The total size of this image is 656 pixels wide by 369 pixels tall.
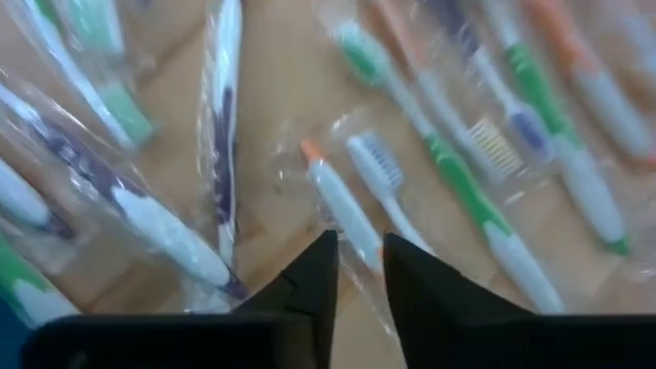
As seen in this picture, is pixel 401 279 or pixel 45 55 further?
pixel 45 55

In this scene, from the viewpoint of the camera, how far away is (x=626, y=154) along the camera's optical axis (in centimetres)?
17.5

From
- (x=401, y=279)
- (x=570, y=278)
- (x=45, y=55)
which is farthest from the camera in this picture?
(x=570, y=278)

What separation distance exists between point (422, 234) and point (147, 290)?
0.427 feet

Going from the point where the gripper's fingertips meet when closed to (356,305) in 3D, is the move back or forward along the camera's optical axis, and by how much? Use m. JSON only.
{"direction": "forward", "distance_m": 0.049}

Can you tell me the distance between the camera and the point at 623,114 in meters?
0.175

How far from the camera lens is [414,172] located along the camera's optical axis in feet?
0.533

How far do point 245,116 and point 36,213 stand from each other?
0.324ft

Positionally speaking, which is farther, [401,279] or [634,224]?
[634,224]

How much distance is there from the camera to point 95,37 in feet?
0.483

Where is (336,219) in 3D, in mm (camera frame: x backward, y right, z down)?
(-159, 3, 15)

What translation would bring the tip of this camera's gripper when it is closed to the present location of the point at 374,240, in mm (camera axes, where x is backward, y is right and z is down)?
(-50, 11, 6)

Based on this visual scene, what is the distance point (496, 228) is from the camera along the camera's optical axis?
0.164 meters

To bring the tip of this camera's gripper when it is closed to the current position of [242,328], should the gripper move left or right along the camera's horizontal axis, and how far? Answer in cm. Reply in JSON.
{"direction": "left", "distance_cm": 2.0}

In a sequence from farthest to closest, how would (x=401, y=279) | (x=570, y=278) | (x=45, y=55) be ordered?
1. (x=570, y=278)
2. (x=45, y=55)
3. (x=401, y=279)

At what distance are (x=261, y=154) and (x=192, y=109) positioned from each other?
38mm

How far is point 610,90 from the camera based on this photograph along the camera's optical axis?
0.174 m

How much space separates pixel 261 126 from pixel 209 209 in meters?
0.045

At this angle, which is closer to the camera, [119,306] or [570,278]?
[119,306]

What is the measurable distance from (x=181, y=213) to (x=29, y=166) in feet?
0.222

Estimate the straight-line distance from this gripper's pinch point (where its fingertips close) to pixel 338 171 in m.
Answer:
0.057

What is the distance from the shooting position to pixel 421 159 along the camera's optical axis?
163 mm

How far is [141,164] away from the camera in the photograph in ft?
0.494

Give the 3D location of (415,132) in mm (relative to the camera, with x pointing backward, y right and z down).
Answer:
(-163, 41, -27)

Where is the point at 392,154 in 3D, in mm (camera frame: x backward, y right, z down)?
(-162, 30, -16)

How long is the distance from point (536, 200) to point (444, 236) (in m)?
0.053

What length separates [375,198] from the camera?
161mm
